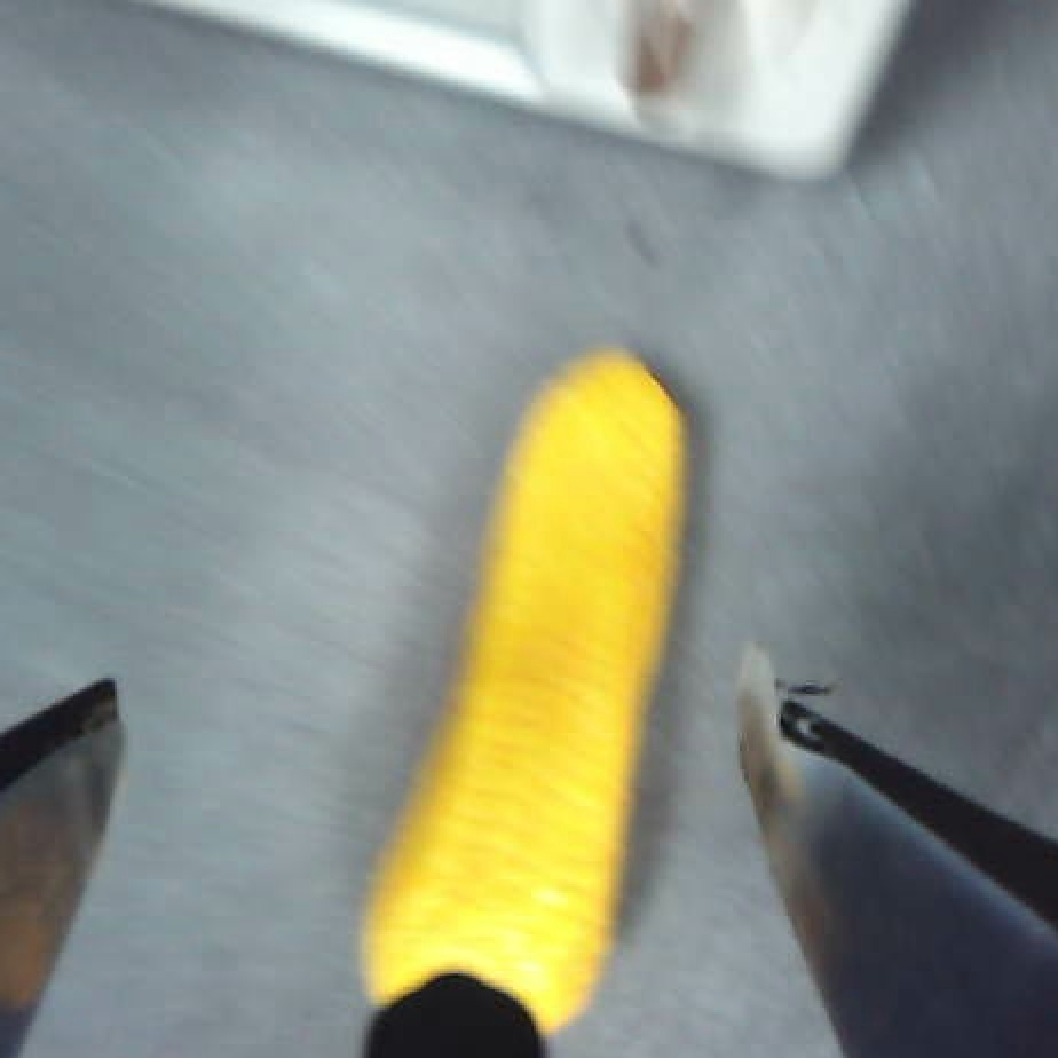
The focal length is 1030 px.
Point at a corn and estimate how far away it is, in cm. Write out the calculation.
Position in the image: (548, 672)
Opposite edges: (481, 976), (589, 356)
Size in the image = √((589 − 481)² + (976 − 356)²) = 629 px
Physical size ≈ 13.2 cm
Depth = focal length × physical size ÷ size in the image = 1030 × 13.2 ÷ 629 = 21.6 cm
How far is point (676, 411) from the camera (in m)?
0.231
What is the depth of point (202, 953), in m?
0.214
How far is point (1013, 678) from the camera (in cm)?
21.0
